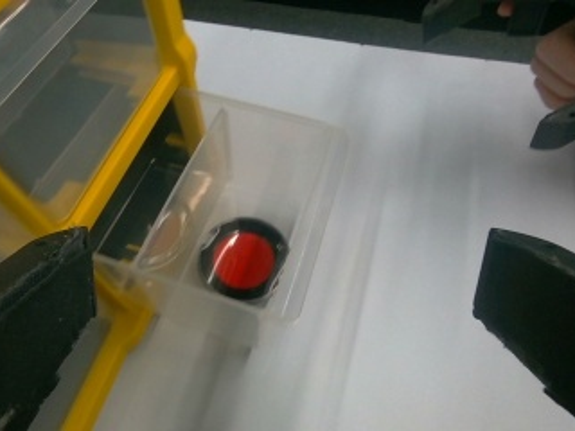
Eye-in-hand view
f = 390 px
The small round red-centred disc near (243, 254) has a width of 1.6 inches.
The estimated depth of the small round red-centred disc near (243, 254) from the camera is 10.4 inches.
